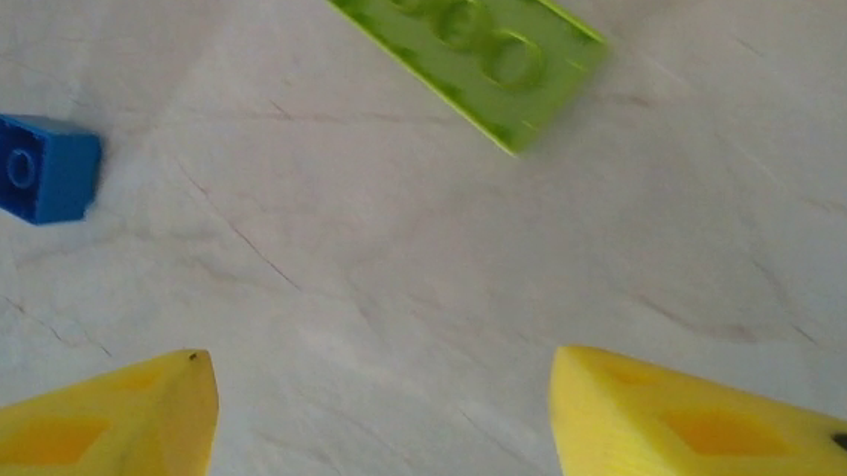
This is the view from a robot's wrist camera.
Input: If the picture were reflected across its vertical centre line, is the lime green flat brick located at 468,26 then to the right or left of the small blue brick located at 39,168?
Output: Left
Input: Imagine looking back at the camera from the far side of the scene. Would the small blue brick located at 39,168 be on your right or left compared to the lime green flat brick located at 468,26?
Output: Right
